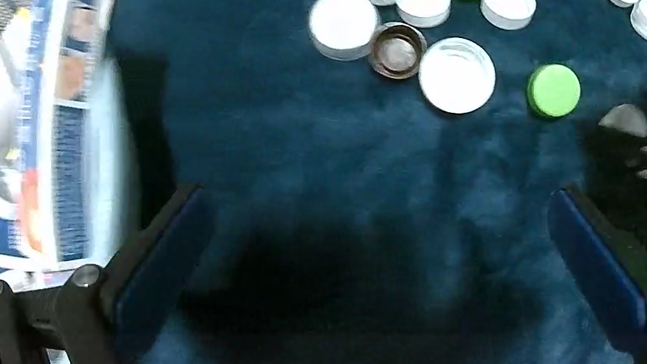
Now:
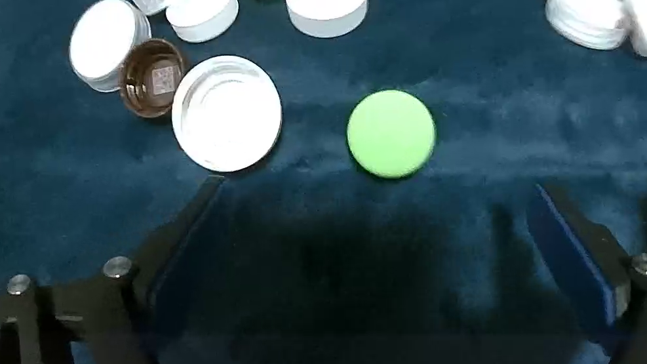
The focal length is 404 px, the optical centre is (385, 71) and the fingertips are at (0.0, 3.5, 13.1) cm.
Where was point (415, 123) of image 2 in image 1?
[570, 85]
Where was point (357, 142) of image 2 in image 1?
[538, 96]
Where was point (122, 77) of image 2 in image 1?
[371, 49]
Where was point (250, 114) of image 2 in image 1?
[472, 77]
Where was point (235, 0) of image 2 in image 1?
[449, 0]
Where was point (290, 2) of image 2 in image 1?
[486, 5]
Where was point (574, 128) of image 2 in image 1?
out of view
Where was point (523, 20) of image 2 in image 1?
[617, 24]
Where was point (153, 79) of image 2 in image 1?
[390, 51]
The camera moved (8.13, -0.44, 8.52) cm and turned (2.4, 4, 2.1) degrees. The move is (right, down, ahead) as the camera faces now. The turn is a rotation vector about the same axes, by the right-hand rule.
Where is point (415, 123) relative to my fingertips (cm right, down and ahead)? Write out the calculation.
Match in image 1: (570, 85)
Lens distortion: too large to triangulate
Depth by eye ≈ 13.6 cm
Right of the camera = (x − centre x) × depth ÷ focal length = (415 − 385) × 13.6 ÷ 404 = 1.0 cm
Down from the camera = (y − centre y) × depth ÷ focal length = (123 − 71) × 13.6 ÷ 404 = 1.8 cm
Offset = (right, down, depth) − fingertips = (1.0, 1.8, 13.6) − (0.0, 3.5, 13.1) = (1.0, -1.7, 0.5) cm
Would the fingertips close on that exact spot? maybe
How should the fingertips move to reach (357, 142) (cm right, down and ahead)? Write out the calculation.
Match in image 1: (538, 96)
Lens distortion: too large to triangulate
Depth by eye ≈ 13.4 cm
Right of the camera = (x − centre x) × depth ÷ focal length = (357 − 385) × 13.4 ÷ 404 = -0.9 cm
Down from the camera = (y − centre y) × depth ÷ focal length = (142 − 71) × 13.4 ÷ 404 = 2.4 cm
Offset = (right, down, depth) − fingertips = (-0.9, 2.4, 13.4) − (0.0, 3.5, 13.1) = (-0.9, -1.1, 0.3) cm
Would the fingertips close on that exact spot? maybe
